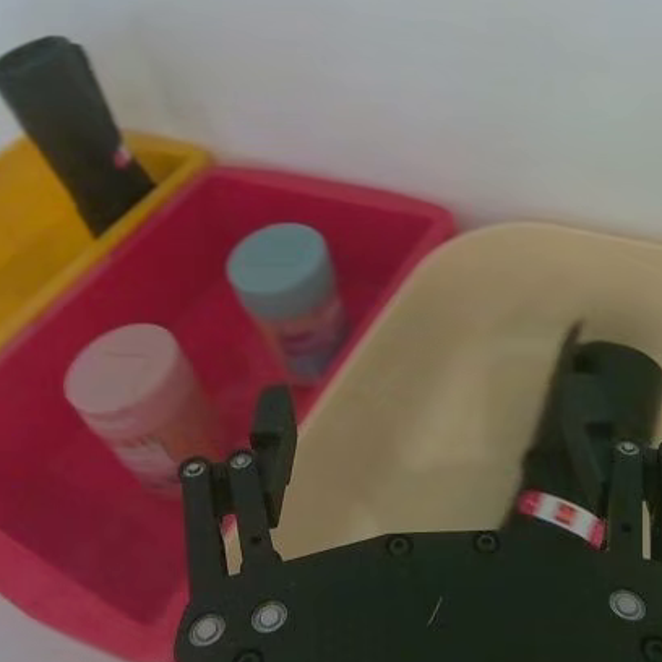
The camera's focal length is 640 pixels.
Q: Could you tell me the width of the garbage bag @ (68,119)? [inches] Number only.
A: 1.8
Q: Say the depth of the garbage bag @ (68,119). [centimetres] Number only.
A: 35.2
